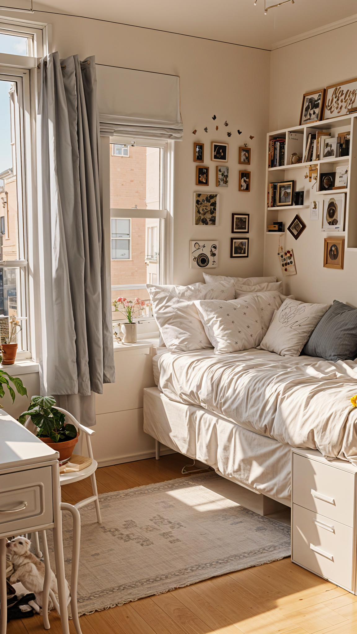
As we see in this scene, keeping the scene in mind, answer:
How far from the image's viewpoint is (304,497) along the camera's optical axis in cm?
234

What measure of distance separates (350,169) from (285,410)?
5.37 feet

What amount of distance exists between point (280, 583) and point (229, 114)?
9.95 ft

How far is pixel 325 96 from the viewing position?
3.59 m

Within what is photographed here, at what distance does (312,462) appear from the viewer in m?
2.29

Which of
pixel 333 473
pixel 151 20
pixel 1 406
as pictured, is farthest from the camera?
pixel 151 20

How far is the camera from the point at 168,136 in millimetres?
3664

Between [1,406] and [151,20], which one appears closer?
[1,406]

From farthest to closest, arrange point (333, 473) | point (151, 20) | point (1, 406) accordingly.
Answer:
1. point (151, 20)
2. point (1, 406)
3. point (333, 473)

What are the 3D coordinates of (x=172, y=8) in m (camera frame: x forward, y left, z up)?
(3.21, 0.04, 1.80)

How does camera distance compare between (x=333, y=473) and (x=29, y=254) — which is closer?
(x=333, y=473)

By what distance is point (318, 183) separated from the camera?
140 inches

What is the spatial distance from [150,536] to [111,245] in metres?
1.86

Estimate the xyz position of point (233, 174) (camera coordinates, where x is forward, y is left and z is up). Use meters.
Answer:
(4.01, -0.40, 1.04)

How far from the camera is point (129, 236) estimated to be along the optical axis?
3.71 meters

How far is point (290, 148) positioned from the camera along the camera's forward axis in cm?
383

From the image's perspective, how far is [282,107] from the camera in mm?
3986

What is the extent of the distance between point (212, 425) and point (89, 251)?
4.05 ft

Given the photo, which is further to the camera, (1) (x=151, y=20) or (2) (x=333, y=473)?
(1) (x=151, y=20)

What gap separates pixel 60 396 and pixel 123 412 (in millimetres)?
492

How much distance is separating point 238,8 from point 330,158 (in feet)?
3.39

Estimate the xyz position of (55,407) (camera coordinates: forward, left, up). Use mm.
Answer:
(2691, 602, -442)

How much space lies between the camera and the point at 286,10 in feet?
10.6
